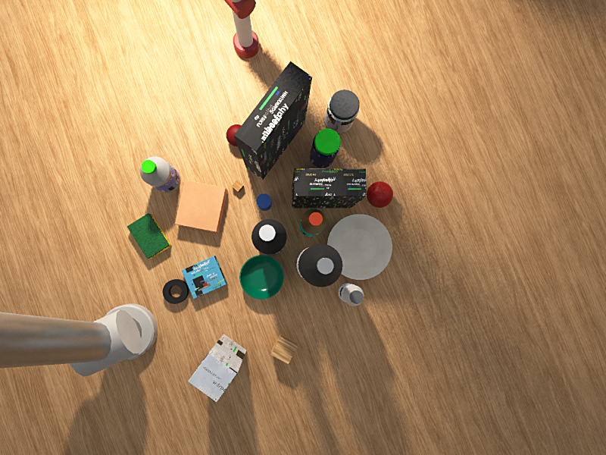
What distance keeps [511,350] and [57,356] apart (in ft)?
3.42

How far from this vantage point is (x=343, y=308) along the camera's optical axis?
1027 millimetres

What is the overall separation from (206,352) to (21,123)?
76.3 centimetres

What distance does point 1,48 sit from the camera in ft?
3.40

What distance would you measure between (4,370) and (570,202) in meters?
1.54

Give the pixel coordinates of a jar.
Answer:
[325, 148]

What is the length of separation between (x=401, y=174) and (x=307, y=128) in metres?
0.28

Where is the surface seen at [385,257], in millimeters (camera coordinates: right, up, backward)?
(215, -78, -1026)

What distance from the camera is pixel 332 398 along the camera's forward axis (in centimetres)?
100.6

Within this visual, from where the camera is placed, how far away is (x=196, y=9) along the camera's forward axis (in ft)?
3.52

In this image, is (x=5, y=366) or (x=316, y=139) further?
(x=316, y=139)

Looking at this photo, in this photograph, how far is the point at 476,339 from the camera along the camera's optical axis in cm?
103.9

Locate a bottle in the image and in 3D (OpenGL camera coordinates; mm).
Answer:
(320, 265), at (31, -69, -722)

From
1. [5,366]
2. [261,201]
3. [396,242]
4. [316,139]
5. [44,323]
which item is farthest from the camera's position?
[396,242]

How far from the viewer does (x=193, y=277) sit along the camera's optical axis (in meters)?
0.98

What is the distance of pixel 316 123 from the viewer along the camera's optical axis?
3.490 feet

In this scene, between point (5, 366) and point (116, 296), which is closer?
point (5, 366)

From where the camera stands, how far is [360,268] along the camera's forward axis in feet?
3.38

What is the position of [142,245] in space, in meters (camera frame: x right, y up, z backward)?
(-0.403, -0.045, -0.986)

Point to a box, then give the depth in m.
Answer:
(218, 368), 0.797 m
